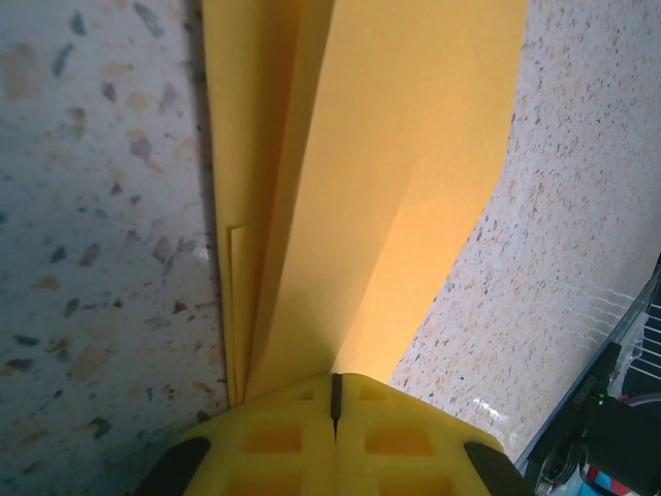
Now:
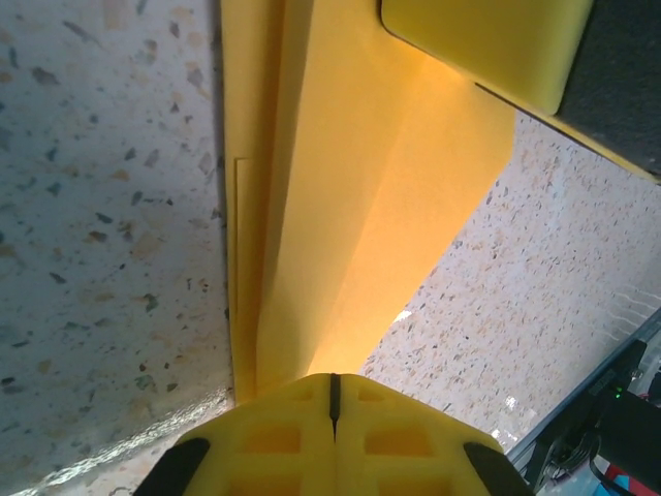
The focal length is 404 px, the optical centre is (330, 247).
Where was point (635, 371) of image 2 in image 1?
[613, 373]
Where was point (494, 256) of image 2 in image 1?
[485, 292]
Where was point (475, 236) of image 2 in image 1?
[467, 275]
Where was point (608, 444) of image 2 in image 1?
[595, 452]
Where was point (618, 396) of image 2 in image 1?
[601, 402]
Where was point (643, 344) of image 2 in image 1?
[617, 345]
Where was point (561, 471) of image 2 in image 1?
[554, 487]
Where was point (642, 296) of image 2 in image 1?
[617, 298]
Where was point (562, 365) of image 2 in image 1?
[549, 381]
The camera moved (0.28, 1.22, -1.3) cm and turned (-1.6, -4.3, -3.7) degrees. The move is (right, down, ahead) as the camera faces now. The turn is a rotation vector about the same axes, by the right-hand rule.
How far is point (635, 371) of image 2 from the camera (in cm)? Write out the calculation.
Match in image 1: (613, 373)
Lens distortion: small
Corrected for the turn = (613, 373) rotated by (1.6, 4.3, 3.7) degrees = (649, 387)
Parallax in y = 387 − 371 = 16 px
Pixels from centre = 387 − 247 = 140 px
Depth = (focal length × move down − pixels from centre × move ahead) ÷ parallax = (404 × 1.22 − 140 × (-1.3)) ÷ 16 = (492.88 − (-182)) ÷ 16 = 674.88 ÷ 16 = 42.2 cm
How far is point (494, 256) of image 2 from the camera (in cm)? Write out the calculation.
Match in image 1: (485, 292)
Lens distortion: small
Corrected for the turn = (485, 292) rotated by (1.6, 4.3, 3.7) degrees = (517, 293)
Parallax in y = 293 − 256 = 37 px
Pixels from centre = 293 − 247 = 46 px
Depth = (focal length × move down − pixels from centre × move ahead) ÷ parallax = (404 × 1.22 − 46 × (-1.3)) ÷ 37 = (492.88 − (-59.8)) ÷ 37 = 552.68 ÷ 37 = 14.9 cm
